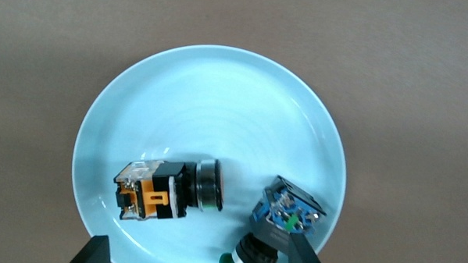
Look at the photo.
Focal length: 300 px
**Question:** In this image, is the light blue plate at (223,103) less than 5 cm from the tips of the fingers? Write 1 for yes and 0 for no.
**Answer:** 0

